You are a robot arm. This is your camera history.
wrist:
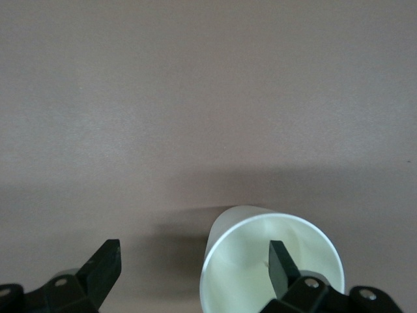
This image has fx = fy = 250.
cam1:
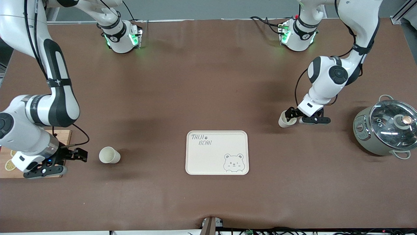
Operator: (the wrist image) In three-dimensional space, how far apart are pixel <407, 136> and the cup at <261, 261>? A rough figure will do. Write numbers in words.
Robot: Seventeen centimetres
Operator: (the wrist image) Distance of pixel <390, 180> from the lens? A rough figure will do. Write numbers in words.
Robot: Twenty-two centimetres
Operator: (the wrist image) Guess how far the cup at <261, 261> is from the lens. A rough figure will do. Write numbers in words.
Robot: Twenty-one centimetres
